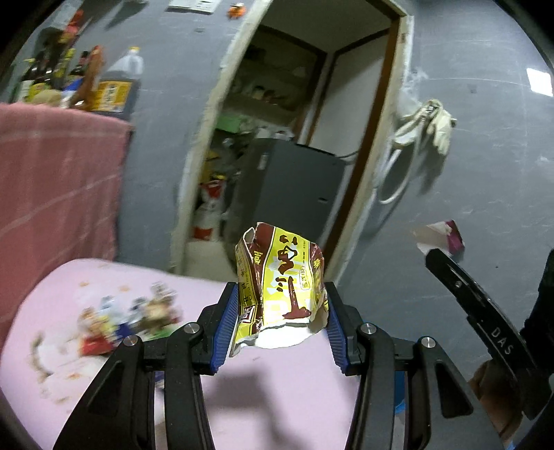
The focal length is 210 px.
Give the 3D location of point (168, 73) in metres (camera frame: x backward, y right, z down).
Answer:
(-0.449, -0.340, -0.493)

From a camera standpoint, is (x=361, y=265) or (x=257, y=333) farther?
(x=361, y=265)

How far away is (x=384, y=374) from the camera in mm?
48

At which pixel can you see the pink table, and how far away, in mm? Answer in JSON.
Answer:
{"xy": [277, 391], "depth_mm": 184}

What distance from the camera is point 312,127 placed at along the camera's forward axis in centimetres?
175.0

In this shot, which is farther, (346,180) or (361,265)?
(346,180)

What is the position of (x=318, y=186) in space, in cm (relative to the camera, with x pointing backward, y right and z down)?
(-120.8, 23.1, -27.8)

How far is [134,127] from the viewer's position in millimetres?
480

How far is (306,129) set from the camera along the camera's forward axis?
180.5 cm

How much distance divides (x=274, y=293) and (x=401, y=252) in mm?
877

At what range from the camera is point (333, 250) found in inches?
39.77

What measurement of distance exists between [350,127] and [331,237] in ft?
2.690

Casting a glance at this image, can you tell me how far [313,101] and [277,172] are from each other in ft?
3.853

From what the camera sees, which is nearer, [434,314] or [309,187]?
[434,314]

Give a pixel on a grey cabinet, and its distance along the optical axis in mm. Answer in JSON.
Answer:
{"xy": [294, 190], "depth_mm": 1162}

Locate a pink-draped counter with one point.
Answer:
(52, 180)

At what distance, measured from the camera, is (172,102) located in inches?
19.70

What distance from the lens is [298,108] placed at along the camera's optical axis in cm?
180.6

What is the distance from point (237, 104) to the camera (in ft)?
5.338

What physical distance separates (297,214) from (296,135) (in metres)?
1.026
